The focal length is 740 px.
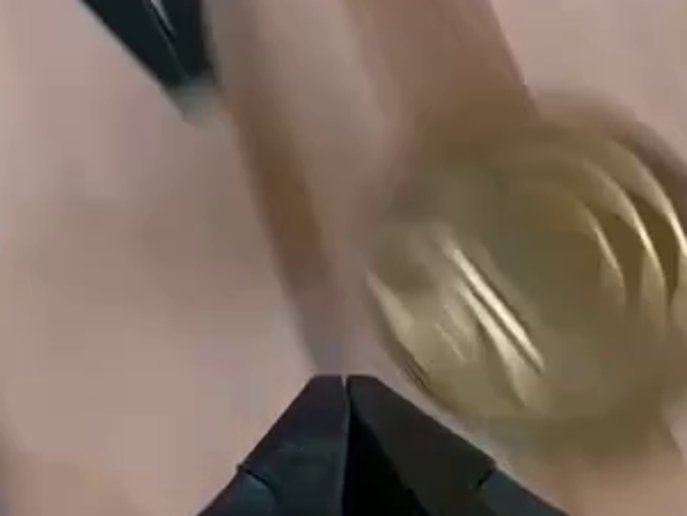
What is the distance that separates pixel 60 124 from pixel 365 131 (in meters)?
0.09

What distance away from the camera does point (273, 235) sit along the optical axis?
8.41 inches

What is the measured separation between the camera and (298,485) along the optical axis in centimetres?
7.0

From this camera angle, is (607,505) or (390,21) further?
(390,21)

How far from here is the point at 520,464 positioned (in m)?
0.20

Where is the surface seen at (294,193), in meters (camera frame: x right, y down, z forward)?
(-0.015, -0.019, 0.217)

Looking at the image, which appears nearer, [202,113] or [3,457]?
[3,457]

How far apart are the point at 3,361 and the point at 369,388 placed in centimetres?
14.4

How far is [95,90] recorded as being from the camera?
8.93 inches

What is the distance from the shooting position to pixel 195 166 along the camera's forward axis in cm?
22.0

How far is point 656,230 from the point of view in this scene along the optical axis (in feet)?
0.70

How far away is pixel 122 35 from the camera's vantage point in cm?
11.9

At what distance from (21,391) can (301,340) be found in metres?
0.08

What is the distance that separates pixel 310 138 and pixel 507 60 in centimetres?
6.3

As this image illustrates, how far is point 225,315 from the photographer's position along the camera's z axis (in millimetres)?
207

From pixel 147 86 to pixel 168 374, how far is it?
0.09 meters

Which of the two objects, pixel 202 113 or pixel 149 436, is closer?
pixel 149 436

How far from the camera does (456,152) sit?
22.0 cm

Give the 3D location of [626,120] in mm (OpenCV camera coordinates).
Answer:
(81, -39, 222)

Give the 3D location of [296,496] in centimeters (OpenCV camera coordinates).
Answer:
(-0.4, 2.2, 6.8)

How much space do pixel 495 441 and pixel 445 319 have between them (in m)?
0.04
